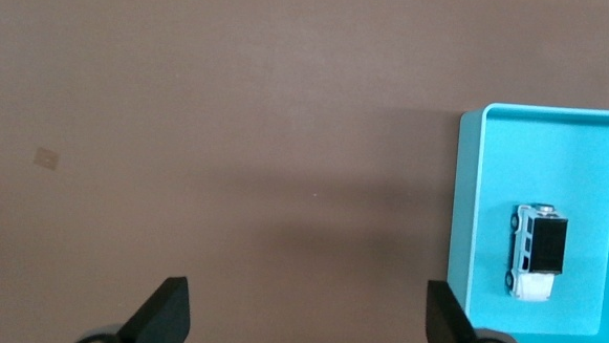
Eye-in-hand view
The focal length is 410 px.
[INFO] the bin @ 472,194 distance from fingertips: 13.4 inches
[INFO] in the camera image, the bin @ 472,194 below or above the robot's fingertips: above
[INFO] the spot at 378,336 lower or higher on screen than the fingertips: lower
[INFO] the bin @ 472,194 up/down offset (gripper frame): 1.3 inches down
